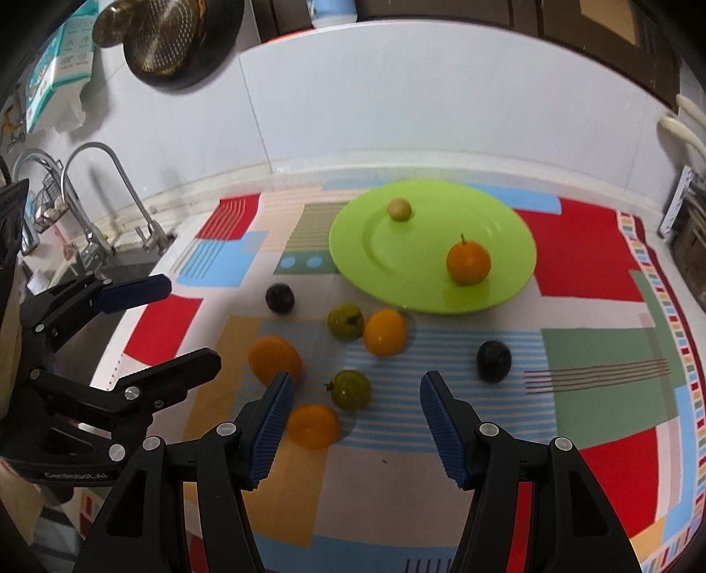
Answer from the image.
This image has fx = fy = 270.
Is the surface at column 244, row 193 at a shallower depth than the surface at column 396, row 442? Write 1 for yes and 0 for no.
0
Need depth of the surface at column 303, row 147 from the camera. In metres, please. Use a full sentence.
In camera coordinates, the surface at column 303, row 147 has a depth of 0.335m.
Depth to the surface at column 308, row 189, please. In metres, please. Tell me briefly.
The surface at column 308, row 189 sits 0.359m from the camera.
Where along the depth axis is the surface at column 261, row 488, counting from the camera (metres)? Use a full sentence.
The surface at column 261, row 488 has a depth from the camera of 0.150m.
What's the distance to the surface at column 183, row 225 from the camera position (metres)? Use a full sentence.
By my estimate, the surface at column 183, row 225 is 0.414m from the camera.
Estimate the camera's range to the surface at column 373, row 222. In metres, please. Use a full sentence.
The estimated depth of the surface at column 373, row 222 from the camera is 0.303m.
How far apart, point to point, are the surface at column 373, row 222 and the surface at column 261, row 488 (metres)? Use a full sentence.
The direct distance between the surface at column 373, row 222 and the surface at column 261, row 488 works out to 0.284m.
